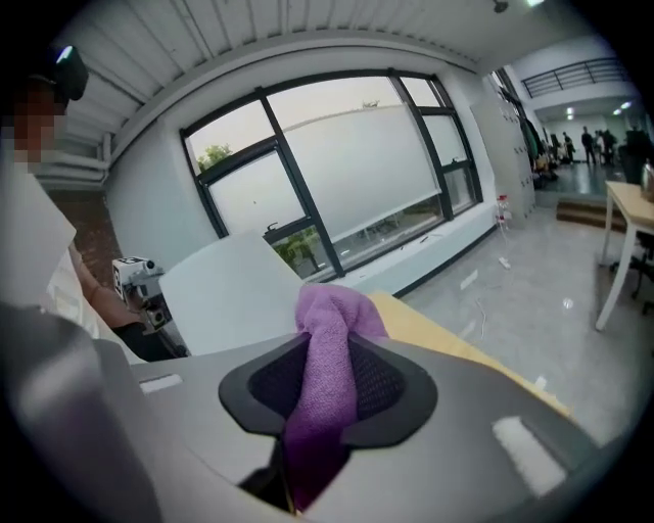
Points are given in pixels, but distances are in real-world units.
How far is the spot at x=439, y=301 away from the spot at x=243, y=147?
~7.8 feet

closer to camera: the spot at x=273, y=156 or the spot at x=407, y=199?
The spot at x=273, y=156

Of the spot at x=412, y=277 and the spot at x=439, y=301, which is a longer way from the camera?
The spot at x=412, y=277

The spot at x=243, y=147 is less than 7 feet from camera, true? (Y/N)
Y

